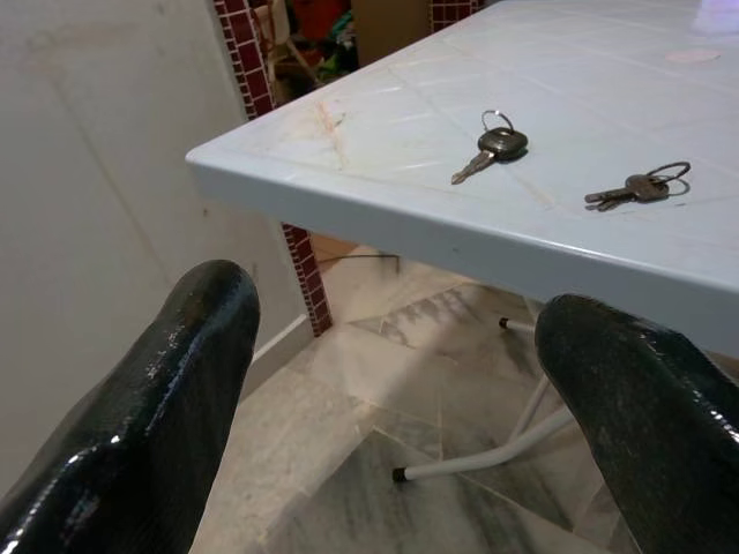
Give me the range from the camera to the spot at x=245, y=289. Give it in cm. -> 9.6 centimeters
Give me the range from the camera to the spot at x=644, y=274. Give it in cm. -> 24.3 centimeters
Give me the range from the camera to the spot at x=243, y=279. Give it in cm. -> 9.6 centimeters
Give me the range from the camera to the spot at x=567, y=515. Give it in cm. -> 84.0 centimeters
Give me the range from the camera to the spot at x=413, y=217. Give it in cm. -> 32.4 centimeters
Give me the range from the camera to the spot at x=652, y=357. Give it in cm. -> 7.1 centimeters
